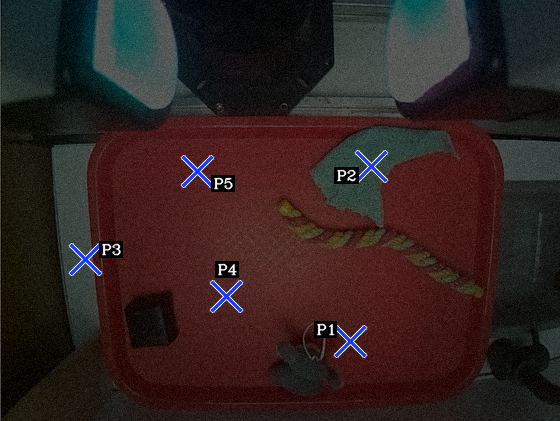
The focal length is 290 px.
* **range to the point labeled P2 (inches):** 11
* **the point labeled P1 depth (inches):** 12
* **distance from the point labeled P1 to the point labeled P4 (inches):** 6
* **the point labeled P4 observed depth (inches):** 12
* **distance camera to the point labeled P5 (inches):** 11
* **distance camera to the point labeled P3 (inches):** 12
